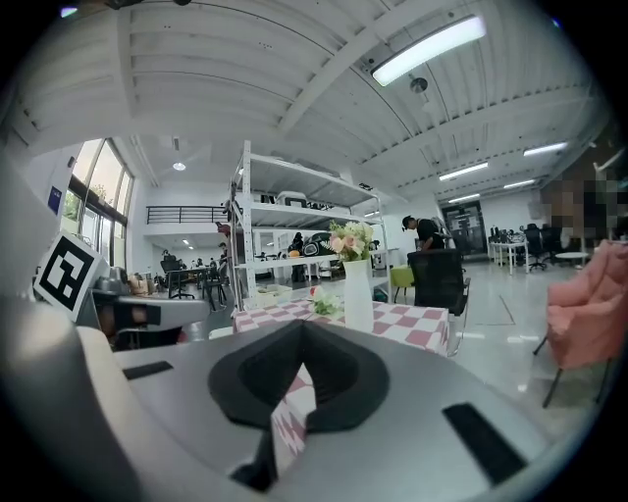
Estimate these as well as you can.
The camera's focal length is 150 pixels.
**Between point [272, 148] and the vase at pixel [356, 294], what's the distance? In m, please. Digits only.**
2.47

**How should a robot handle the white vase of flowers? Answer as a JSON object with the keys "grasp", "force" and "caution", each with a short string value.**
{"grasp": "around the body of the vase, below the flowers", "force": "gentle but secure", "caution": "keep it upright and avoid crushing the flowers"}

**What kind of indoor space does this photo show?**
A large open office or workshop

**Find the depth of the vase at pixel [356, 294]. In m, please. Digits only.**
0.43

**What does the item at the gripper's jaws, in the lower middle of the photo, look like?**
A pink-and-white patterned piece, like checked cloth

